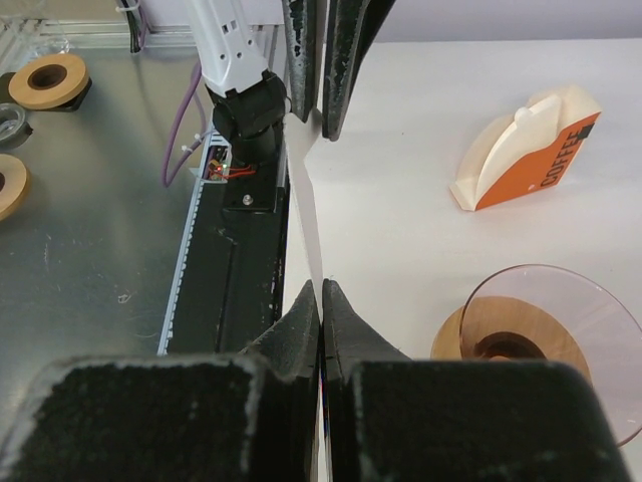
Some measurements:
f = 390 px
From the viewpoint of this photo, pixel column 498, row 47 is 68.4 centimetres away.
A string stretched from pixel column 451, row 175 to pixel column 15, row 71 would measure 78.9 centimetres.
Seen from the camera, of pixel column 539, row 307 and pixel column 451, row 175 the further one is pixel column 451, row 175.
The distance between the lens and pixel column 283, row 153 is 58.0 centimetres.
